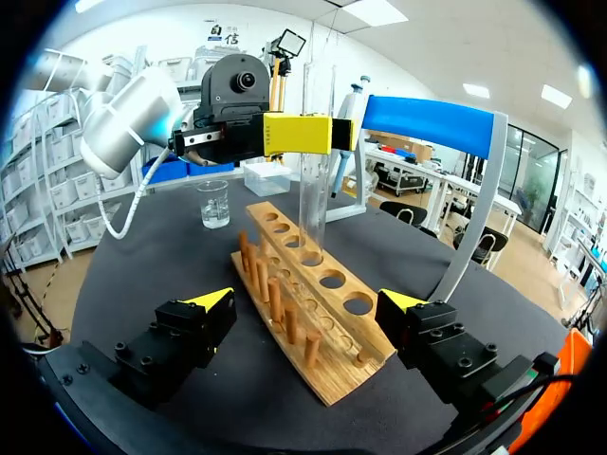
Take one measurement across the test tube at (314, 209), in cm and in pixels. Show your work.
Real size: about 1.9 cm
Edges: (300, 209), (325, 210)
Size in the image = sqrt((325 - 300)^2 + (210 - 209)^2) = 25 px
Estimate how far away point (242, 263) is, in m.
0.263
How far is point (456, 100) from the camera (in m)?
3.642
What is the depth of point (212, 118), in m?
0.139
